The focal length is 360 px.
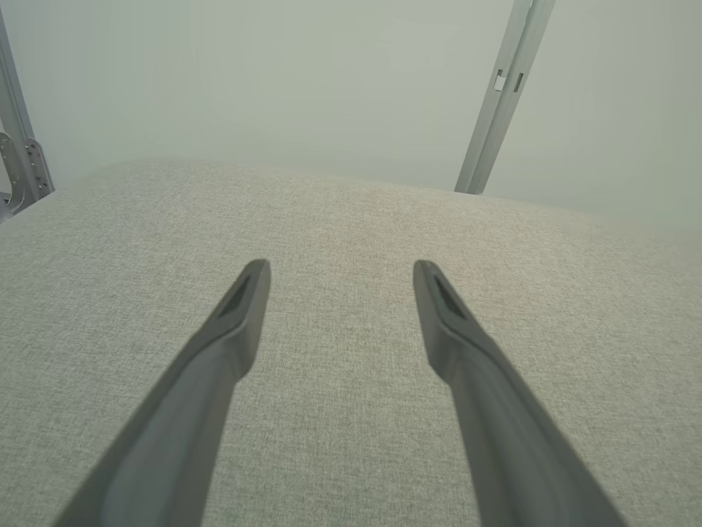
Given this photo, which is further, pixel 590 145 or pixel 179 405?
pixel 590 145

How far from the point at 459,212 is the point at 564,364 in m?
0.202

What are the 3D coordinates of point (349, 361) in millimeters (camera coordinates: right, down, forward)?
(-1, 60, 222)

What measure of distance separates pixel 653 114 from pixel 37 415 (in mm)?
1009

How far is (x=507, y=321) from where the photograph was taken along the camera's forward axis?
0.887 feet

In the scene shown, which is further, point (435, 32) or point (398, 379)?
point (435, 32)

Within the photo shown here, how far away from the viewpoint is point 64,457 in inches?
6.26

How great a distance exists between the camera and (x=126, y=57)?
610mm

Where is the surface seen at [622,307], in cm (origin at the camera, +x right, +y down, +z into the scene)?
(22.7, 3.6, 30.8)

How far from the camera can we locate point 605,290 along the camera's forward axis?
0.323m

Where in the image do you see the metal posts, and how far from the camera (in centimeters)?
[499, 103], 69.6 centimeters

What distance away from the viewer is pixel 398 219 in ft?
1.213

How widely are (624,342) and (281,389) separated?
251 millimetres

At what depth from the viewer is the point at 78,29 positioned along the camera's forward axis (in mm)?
575

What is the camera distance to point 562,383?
23.4 centimetres

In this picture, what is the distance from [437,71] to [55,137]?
2.584ft

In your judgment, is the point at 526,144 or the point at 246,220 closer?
the point at 246,220

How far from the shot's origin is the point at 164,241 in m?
0.289
